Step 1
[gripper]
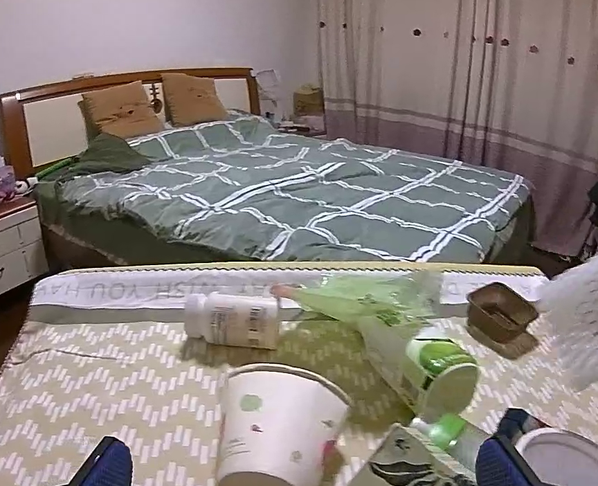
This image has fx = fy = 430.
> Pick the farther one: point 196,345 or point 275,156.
Point 275,156
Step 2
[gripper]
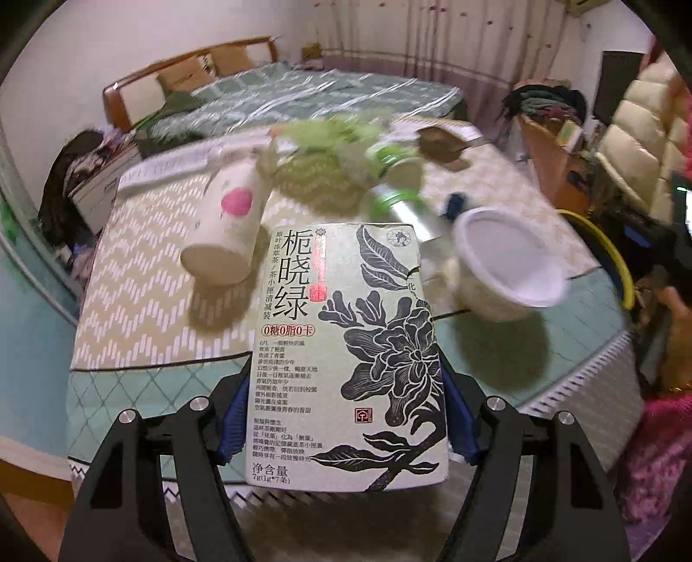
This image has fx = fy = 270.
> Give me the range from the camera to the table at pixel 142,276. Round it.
0.2 meters
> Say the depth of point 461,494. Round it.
0.1 meters
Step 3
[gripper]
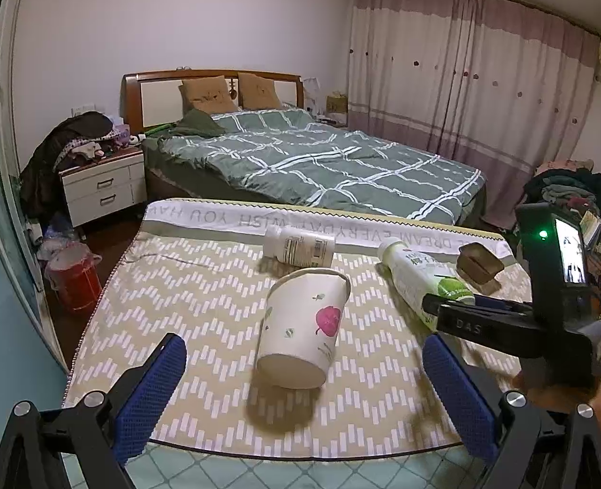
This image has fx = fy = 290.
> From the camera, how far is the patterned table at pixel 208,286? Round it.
0.3 meters
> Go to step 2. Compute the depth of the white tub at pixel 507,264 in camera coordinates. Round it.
0.2 meters
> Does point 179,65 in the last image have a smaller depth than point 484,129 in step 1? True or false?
True
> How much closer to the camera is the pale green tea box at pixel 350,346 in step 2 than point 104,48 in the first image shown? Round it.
2.1 meters
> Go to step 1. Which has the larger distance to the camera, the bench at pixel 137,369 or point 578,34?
Point 578,34
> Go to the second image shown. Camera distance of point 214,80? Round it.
1.5 meters
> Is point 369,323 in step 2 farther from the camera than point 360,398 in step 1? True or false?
False
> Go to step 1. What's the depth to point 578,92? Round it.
2.4 meters
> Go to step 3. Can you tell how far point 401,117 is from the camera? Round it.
3.0 meters
